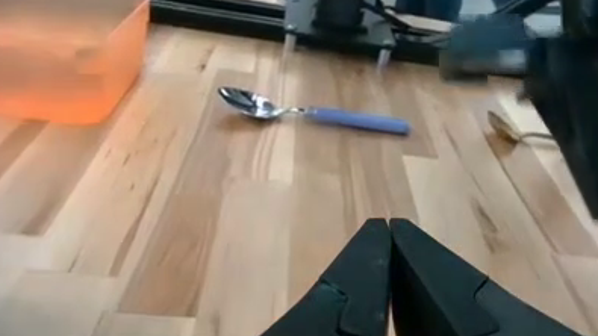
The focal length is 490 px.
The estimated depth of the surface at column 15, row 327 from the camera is 23.6 cm.
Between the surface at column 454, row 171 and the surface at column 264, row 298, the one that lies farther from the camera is the surface at column 454, row 171.
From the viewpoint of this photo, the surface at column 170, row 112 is 40.3 cm away.
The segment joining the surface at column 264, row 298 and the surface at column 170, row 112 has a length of 19.8 cm.
